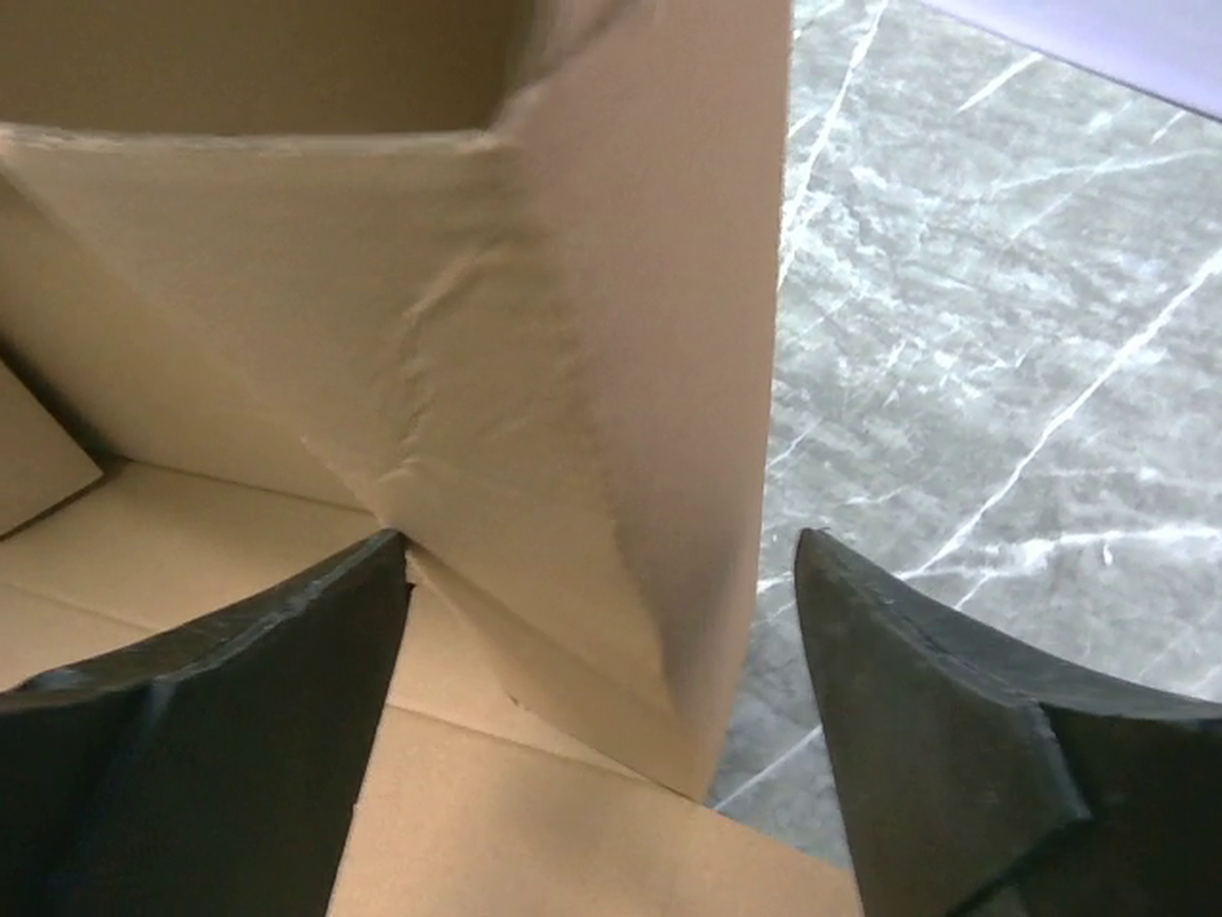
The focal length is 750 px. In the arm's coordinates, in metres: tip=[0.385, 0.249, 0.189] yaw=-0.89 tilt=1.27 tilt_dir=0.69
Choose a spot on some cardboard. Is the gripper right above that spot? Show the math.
Cardboard: at (44, 467)
Spot straight below the gripper: (637, 661)
Gap right in the picture: about -0.210 m
Gap up in the picture: about 0.058 m
Picture right, in the arm's axes = (cos(yaw), sin(yaw)) = (cos(-0.89), sin(-0.89)) = (0.629, -0.777)
Picture up, in the arm's axes = (-sin(yaw), cos(yaw)) = (0.777, 0.629)
Move = gap right * picture right + gap up * picture up = -0.210 * (0.629, -0.777) + 0.058 * (0.777, 0.629) = (-0.087, 0.200) m
New position = tip + move = (0.385, 0.249) + (-0.087, 0.200) = (0.298, 0.449) m
Length of the move = sqrt((-0.087)^2 + 0.200^2) = 0.218 m
Lined up (within 0.02 m)? 0.218 >= 0.02, so no
